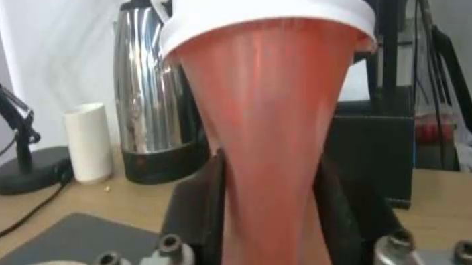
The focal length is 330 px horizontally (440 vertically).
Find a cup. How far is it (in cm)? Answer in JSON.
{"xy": [87, 126], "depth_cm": 54.8}
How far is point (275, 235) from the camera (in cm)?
11.7
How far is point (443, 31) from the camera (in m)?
2.252
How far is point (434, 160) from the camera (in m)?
0.880
